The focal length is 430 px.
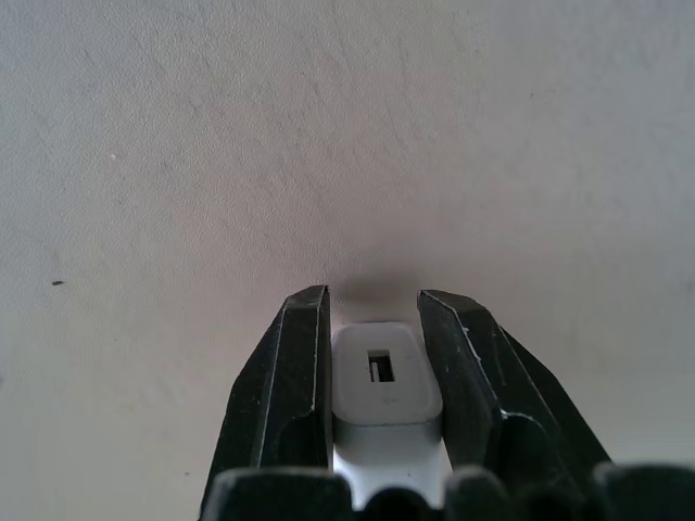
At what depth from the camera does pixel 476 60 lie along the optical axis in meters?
0.095

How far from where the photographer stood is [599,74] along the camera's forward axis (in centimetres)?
9.8

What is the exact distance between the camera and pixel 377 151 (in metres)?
0.101

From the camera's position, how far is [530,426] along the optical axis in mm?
62

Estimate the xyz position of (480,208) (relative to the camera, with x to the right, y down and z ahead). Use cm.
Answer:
(3.5, -1.3, 10.9)

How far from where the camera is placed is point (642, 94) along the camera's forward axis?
0.332 ft

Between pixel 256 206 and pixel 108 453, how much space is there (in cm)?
10.2

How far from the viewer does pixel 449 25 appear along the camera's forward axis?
0.300ft

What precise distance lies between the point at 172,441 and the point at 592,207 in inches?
5.70

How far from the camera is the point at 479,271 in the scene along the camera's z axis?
117mm

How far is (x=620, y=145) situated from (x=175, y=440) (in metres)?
0.156

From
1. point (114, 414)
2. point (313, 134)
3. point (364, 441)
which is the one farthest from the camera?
point (114, 414)

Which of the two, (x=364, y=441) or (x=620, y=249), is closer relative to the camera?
(x=364, y=441)

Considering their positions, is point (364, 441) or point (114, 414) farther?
point (114, 414)

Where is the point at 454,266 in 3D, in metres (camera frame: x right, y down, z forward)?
(0.030, 0.002, 0.115)

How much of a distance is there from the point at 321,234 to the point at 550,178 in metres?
0.059

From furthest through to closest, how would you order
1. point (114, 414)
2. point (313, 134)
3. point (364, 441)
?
point (114, 414)
point (313, 134)
point (364, 441)

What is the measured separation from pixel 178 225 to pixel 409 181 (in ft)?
0.191

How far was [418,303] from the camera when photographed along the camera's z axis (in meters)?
0.096

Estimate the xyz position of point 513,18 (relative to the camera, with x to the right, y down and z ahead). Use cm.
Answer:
(3.7, -5.2, 9.2)

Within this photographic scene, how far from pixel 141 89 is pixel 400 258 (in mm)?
73

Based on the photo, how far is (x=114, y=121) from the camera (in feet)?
0.315

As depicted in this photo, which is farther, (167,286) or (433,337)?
(167,286)
